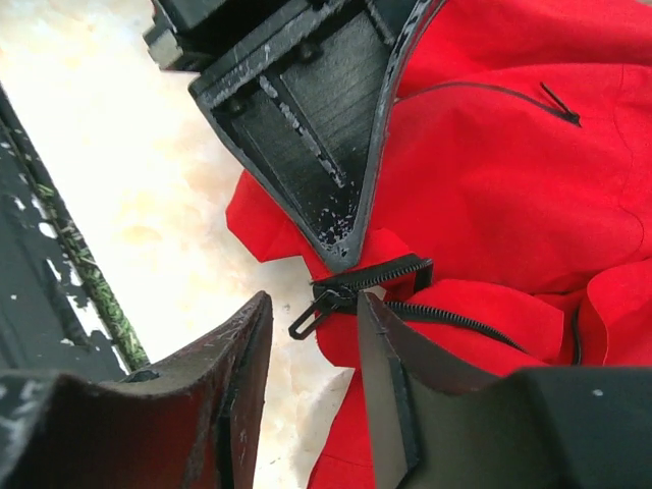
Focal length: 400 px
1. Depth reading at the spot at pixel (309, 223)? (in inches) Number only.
6
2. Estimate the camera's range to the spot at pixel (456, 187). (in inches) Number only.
10
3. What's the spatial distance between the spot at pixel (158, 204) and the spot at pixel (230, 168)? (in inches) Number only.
2
